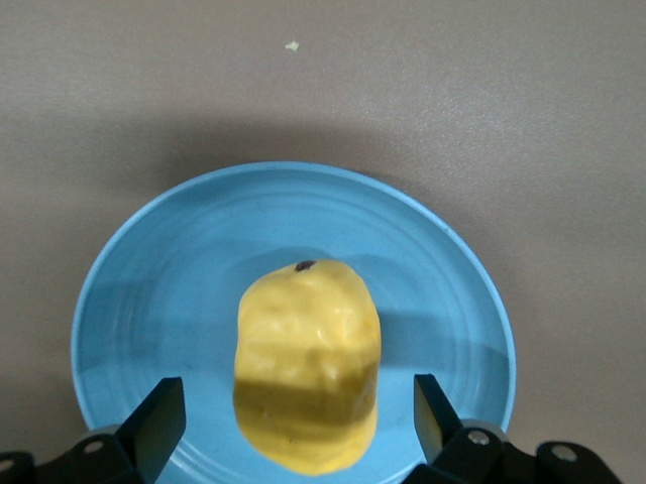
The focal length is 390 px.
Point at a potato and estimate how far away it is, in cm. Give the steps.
Pixel: (308, 353)
Opposite edges: (235, 362), (377, 371)
Span in the image = √((377 - 235)² + (371 - 362)²) = 142 px
Physical span ≈ 5.3 cm
Depth = focal length · physical span / span in the image = 390 · 5.3 / 142 = 14.6 cm
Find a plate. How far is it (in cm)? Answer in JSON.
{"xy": [140, 304], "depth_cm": 18.0}
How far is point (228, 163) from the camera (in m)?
0.174
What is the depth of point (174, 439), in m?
0.139
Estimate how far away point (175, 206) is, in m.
0.159
